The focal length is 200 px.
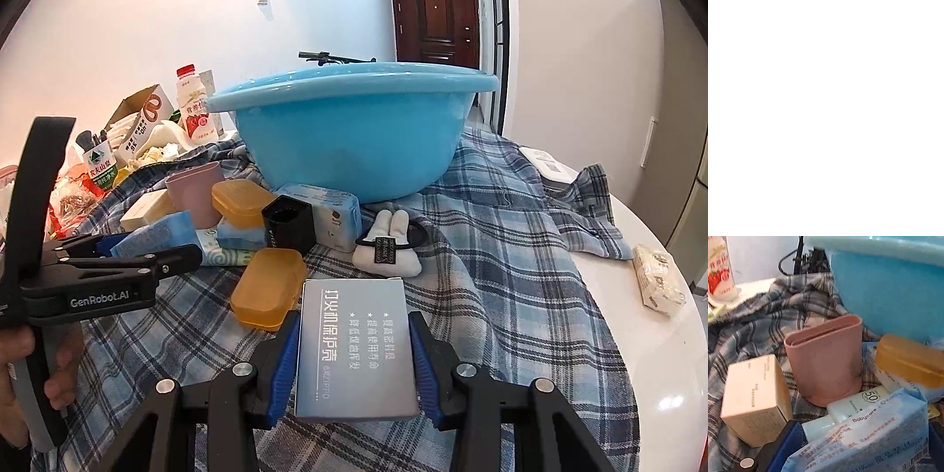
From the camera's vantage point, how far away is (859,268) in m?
0.16

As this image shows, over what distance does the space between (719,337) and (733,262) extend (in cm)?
105.3

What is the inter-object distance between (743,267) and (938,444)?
4.477 ft

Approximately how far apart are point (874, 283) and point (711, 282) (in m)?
0.34

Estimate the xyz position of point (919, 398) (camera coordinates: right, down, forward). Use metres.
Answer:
(0.048, 0.023, 0.093)

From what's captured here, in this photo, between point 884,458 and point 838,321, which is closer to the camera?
point 884,458

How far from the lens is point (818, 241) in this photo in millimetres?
148

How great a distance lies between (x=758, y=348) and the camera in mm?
232

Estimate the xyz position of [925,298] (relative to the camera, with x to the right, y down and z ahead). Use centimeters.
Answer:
(7.8, -4.6, 14.0)

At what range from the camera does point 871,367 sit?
6.82 inches

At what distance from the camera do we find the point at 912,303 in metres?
0.15

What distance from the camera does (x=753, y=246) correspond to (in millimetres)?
1194

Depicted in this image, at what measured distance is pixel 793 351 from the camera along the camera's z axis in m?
0.14

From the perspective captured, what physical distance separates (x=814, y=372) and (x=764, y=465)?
88mm

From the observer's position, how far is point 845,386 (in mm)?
164

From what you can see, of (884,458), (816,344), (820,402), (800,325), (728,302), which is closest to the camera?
(884,458)

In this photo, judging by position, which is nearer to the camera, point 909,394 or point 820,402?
point 909,394

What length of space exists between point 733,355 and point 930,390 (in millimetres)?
190

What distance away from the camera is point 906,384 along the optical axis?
135 millimetres

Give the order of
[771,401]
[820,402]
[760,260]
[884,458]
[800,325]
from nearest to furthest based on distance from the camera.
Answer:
1. [884,458]
2. [771,401]
3. [820,402]
4. [800,325]
5. [760,260]

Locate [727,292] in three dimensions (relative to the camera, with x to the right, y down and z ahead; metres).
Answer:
(-0.214, -0.131, 0.370)

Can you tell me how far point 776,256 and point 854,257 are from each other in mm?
1699

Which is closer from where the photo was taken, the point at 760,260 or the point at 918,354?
the point at 918,354
